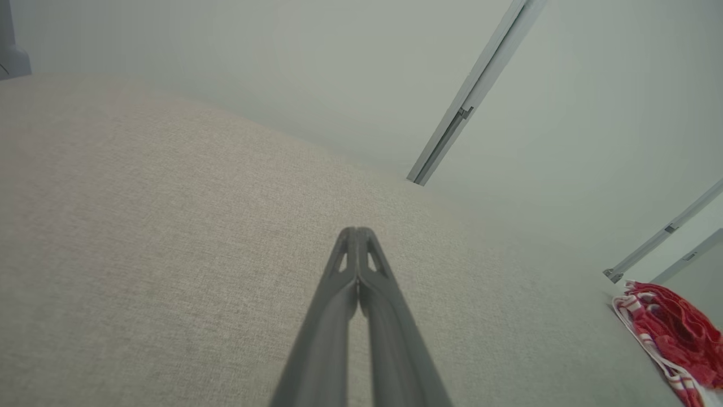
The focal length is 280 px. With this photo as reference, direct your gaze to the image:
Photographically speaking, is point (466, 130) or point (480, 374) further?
point (466, 130)

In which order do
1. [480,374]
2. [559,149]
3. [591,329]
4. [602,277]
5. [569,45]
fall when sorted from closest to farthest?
1. [480,374]
2. [591,329]
3. [602,277]
4. [569,45]
5. [559,149]

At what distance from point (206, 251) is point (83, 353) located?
8.3cm

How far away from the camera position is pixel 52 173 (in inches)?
7.51

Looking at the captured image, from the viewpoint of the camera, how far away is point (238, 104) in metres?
0.650

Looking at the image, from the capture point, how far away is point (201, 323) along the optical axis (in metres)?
0.159

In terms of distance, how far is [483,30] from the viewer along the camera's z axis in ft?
1.998

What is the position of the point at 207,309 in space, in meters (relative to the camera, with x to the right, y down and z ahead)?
(-0.093, 0.057, 0.166)

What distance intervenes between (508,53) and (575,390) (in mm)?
697

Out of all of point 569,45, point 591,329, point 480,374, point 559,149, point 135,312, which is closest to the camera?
point 135,312

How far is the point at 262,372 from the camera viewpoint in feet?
0.509

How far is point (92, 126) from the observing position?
9.81 inches

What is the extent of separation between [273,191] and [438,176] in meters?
0.642

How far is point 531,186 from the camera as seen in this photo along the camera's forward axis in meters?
0.858

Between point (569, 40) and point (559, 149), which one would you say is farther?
point (559, 149)

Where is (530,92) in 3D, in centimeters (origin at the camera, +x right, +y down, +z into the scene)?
(43.6, -31.4, 70.2)

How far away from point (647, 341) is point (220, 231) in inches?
21.92

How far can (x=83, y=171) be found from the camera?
20.3cm

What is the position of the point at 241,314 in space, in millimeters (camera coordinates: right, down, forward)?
(-74, 62, 172)

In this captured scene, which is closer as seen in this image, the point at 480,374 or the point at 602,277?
the point at 480,374

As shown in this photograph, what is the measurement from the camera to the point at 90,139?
0.765ft

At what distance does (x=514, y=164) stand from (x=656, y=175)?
503mm

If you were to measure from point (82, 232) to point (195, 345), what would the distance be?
105 mm
